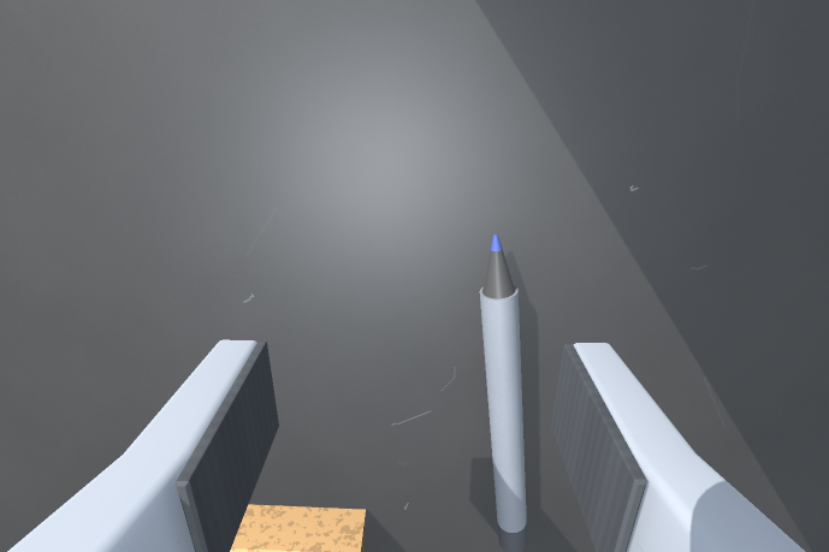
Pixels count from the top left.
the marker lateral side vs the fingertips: Right.
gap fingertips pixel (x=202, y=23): 0.104 m.
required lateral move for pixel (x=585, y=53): Right.
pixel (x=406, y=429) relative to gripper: 0.006 m to the left, 0.065 m down, 0.059 m forward.
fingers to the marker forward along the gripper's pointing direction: 0.047 m.
